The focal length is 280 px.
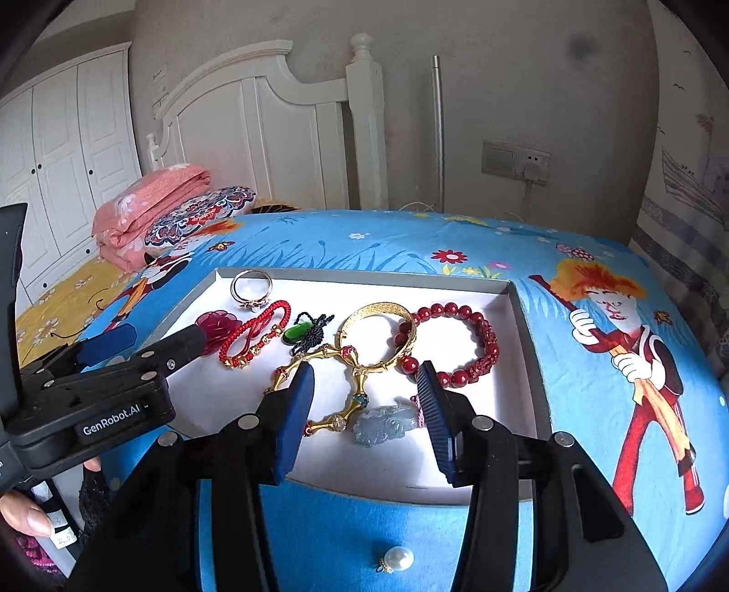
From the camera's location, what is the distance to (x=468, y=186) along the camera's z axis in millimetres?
658

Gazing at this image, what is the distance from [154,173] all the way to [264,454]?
1.402 meters

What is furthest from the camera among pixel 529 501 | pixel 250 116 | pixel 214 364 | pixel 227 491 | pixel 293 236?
pixel 250 116

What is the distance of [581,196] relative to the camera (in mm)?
514

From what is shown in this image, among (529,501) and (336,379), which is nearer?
(529,501)

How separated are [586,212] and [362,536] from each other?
0.781 m

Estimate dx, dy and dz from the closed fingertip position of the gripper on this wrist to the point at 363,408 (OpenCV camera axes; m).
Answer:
(-0.003, 0.029, 0.035)

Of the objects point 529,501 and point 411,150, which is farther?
point 411,150

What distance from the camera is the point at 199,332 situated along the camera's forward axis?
0.144 meters

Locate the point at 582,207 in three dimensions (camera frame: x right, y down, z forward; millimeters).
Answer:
(544, -235, 526)

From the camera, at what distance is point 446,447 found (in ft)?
0.244

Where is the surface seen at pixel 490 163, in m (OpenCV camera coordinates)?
(0.311, -0.345, 0.595)

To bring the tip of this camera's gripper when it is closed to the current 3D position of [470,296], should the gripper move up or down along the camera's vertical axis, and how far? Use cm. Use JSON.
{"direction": "up", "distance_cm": 4.1}

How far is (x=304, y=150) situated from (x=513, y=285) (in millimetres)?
789

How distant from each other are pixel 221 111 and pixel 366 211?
0.897m

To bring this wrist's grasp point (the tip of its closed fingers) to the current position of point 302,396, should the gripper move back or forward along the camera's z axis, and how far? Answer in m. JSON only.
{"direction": "back", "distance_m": 0.032}

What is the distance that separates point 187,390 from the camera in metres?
0.181

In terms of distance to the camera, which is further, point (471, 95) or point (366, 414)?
point (471, 95)

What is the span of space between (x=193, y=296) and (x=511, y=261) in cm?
34.8

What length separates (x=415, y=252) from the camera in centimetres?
32.4

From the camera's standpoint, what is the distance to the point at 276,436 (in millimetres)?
73

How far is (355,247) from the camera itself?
34.7 centimetres

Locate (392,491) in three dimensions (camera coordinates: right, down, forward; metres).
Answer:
(0.013, 0.100, 0.123)

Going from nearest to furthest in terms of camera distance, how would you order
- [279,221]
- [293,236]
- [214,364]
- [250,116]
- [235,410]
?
[235,410]
[214,364]
[293,236]
[279,221]
[250,116]

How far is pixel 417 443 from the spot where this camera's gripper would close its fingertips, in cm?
5.5

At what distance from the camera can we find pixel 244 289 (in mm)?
265

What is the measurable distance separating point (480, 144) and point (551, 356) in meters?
0.603
